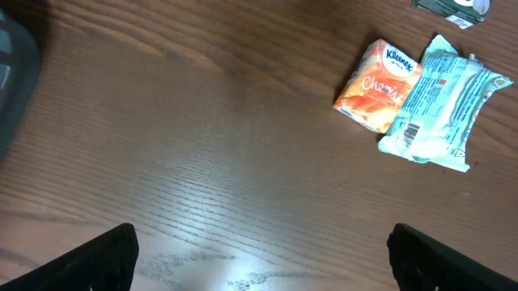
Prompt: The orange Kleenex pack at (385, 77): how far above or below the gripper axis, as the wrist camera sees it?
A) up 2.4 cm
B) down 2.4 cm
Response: A)

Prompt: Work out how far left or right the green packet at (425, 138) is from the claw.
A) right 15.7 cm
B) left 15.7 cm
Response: A)

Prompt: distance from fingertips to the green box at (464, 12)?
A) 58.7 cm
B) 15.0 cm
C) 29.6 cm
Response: C)

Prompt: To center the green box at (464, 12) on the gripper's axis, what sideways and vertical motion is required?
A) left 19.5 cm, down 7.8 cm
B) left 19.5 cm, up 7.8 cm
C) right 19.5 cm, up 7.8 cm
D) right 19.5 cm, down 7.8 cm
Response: C)

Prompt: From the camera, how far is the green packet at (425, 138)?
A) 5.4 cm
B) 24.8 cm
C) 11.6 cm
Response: B)

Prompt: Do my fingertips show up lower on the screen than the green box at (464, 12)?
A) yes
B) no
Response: A)

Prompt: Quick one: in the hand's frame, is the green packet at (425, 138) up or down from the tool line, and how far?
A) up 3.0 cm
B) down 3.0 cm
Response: B)

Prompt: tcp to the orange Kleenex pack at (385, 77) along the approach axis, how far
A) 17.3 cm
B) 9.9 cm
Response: A)

